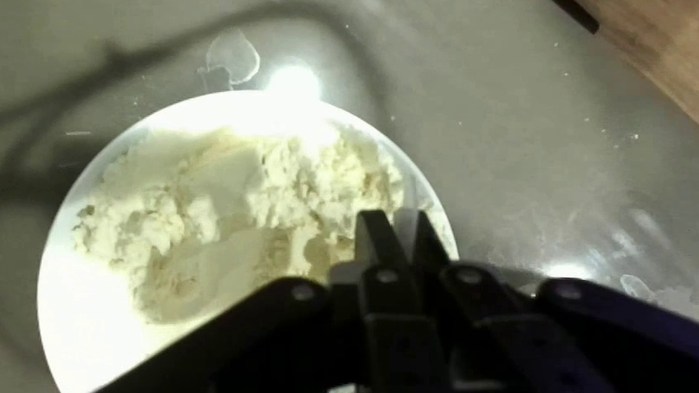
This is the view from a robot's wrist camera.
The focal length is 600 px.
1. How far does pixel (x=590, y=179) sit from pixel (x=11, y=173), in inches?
11.4
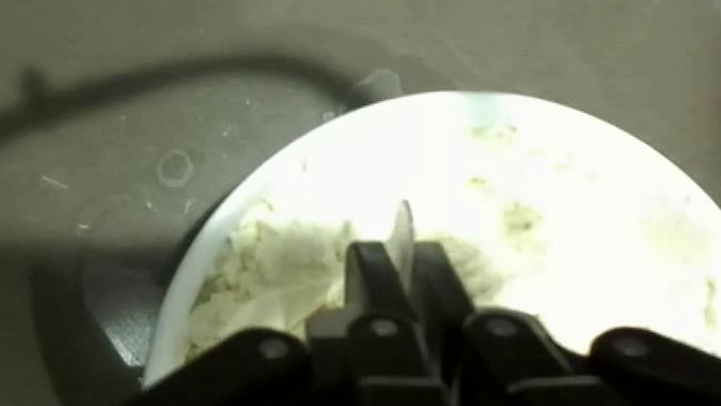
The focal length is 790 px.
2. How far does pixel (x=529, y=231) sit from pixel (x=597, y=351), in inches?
3.1
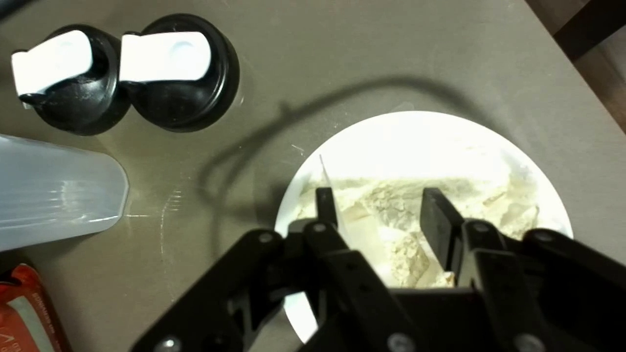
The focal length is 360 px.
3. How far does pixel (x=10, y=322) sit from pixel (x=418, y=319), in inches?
13.2
